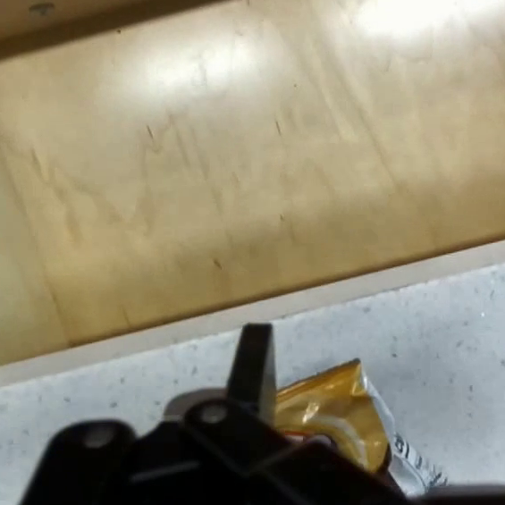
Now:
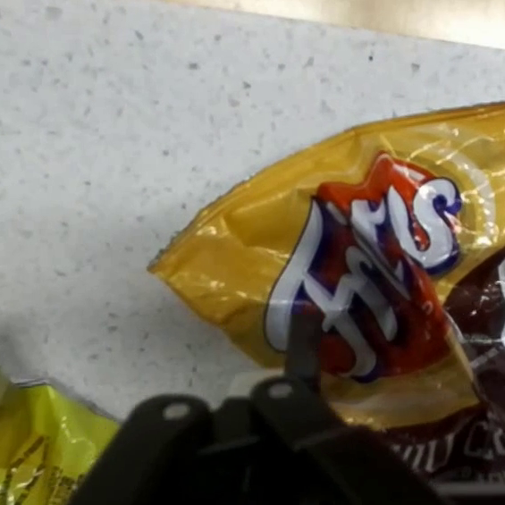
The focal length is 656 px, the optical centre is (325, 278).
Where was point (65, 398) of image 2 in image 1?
out of view
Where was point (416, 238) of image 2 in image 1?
hidden
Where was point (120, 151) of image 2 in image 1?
hidden
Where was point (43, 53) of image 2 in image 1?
[8, 435]
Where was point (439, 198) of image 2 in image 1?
hidden
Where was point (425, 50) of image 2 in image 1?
hidden
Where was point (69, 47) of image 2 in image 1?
[24, 425]
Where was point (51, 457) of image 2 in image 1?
out of view
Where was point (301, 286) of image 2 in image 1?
out of view
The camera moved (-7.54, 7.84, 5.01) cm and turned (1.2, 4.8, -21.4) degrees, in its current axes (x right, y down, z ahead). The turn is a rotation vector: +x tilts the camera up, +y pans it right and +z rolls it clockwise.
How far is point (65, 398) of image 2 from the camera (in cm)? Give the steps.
In image 1: out of view, so can't triangulate
Estimated depth ≈ 20.6 cm
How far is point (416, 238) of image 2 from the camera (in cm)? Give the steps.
In image 1: hidden, so can't triangulate
Estimated depth ≈ 17.6 cm
